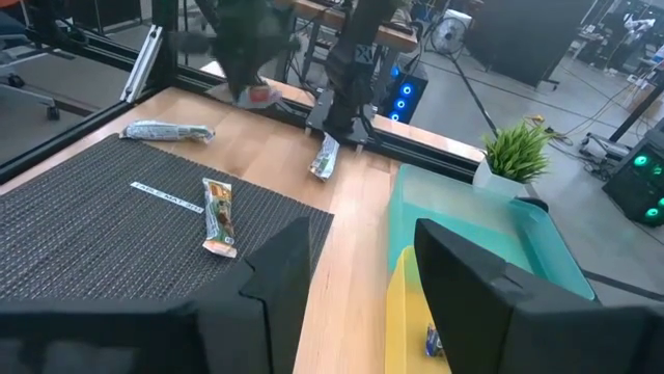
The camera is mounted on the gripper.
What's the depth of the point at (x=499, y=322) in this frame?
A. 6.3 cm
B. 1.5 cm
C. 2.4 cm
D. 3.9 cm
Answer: A.
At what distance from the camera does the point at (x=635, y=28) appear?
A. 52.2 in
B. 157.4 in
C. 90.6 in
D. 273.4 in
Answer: B.
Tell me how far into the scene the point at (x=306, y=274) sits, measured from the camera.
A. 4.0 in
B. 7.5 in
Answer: A.
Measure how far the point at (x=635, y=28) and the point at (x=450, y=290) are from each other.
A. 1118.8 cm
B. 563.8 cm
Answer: B.
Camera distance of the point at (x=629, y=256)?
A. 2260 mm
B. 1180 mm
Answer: A.
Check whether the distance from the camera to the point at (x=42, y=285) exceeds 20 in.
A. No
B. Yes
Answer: A.
